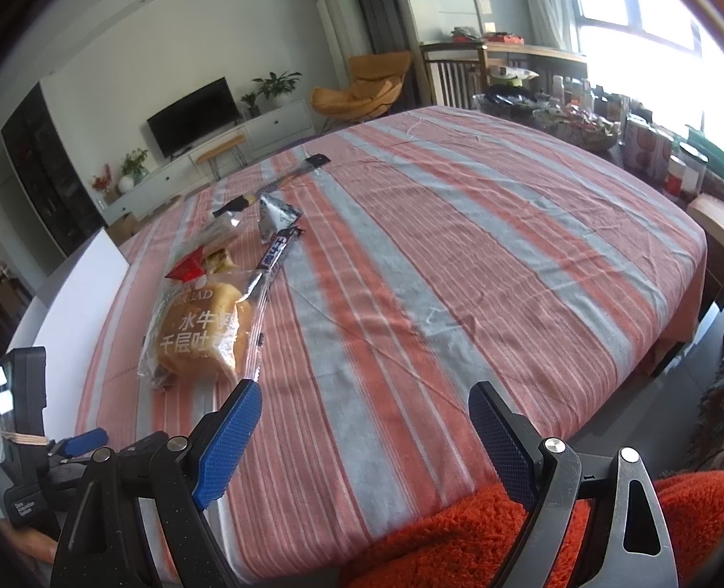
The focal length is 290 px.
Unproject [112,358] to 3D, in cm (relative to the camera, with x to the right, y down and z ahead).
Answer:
(-31.5, 7.8, 26.6)

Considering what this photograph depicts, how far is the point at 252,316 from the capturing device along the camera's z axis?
218 mm

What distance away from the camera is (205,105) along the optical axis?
208.8cm

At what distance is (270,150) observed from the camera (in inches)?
97.83

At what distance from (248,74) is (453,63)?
1.85 metres

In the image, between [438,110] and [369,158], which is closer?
[369,158]

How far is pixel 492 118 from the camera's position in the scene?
516mm

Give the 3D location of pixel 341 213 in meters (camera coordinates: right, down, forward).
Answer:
(-0.025, -0.096, 0.340)

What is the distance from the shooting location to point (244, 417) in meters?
0.10

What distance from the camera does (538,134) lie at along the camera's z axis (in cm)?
41.7

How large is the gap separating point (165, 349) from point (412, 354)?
18.0 centimetres

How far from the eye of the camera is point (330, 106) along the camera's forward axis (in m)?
1.71

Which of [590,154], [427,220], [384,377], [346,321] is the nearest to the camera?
[384,377]

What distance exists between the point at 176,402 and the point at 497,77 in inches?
82.21

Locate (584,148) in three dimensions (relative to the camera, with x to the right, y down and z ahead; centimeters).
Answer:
(51.1, -34.1, 46.9)

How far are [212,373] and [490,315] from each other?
210 mm

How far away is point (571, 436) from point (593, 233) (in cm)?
20.4

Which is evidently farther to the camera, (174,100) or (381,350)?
(174,100)

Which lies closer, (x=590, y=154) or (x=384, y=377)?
(x=384, y=377)

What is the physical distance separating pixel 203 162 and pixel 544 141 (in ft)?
9.18

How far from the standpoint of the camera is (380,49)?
194.2 cm

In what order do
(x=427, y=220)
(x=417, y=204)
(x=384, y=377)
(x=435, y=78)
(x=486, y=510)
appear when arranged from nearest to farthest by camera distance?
(x=486, y=510) → (x=384, y=377) → (x=427, y=220) → (x=417, y=204) → (x=435, y=78)

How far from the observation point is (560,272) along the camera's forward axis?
0.20 metres
